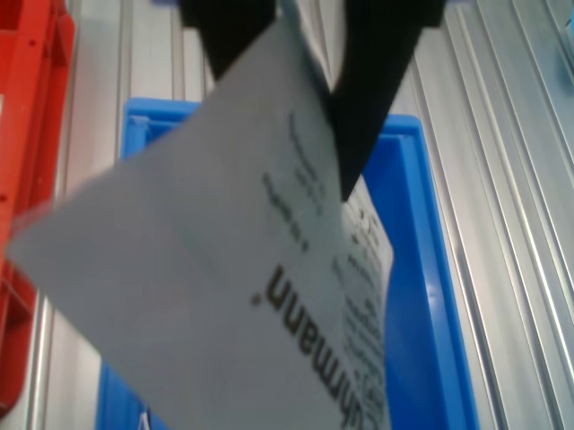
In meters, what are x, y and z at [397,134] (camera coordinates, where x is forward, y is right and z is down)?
(0.289, 0.058, -0.039)

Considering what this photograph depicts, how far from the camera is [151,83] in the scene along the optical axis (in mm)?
420

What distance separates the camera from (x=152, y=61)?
0.430 m

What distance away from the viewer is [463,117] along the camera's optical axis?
465mm

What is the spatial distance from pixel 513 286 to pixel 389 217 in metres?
0.157

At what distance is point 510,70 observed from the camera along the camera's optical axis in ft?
1.645

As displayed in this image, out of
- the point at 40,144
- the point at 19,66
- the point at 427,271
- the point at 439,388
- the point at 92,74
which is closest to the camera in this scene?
the point at 439,388

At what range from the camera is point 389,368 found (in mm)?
295

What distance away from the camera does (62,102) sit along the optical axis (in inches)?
15.36

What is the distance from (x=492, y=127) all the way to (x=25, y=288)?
37.5 cm

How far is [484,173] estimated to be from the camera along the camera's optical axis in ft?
1.455

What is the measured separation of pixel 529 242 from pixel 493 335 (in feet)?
0.279

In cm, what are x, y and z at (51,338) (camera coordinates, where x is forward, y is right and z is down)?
(32.6, -13.9, 7.6)

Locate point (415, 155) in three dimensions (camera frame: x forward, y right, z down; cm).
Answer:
(28.6, 6.7, -2.8)

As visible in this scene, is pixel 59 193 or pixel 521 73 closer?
pixel 59 193

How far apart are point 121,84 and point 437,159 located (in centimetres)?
25.3

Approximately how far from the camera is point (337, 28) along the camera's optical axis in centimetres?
48.5

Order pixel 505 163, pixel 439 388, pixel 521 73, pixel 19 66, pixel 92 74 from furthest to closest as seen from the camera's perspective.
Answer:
pixel 521 73 > pixel 505 163 > pixel 92 74 > pixel 19 66 > pixel 439 388

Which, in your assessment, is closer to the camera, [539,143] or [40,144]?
[40,144]

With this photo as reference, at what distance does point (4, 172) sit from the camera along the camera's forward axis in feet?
0.925

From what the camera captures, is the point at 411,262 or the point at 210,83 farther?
the point at 210,83

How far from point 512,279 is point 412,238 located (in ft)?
0.567

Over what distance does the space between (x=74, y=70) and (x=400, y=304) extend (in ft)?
0.970
